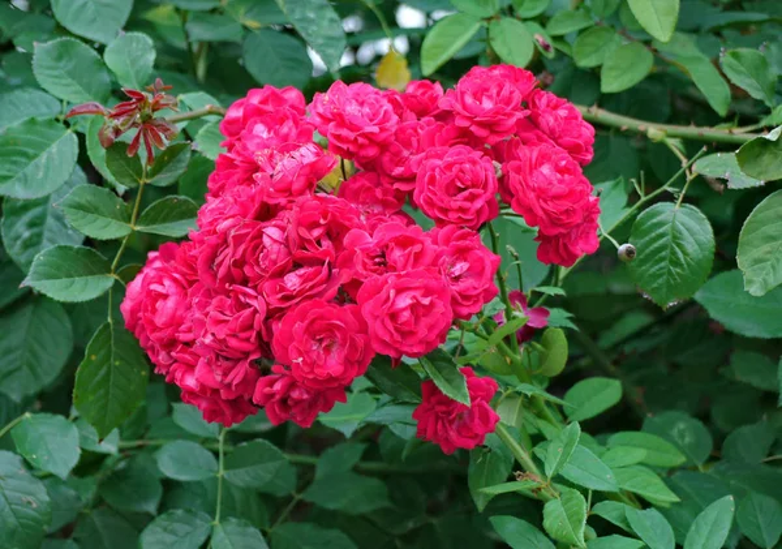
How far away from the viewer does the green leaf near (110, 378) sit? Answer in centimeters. 65.9cm
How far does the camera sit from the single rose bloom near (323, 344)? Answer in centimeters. 51.1cm
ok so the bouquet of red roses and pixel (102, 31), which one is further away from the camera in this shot Pixel (102, 31)
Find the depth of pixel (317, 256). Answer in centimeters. 52.3cm
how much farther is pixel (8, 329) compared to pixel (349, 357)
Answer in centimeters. 23.9cm
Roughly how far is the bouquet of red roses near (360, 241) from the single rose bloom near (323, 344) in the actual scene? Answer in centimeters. 4.2cm
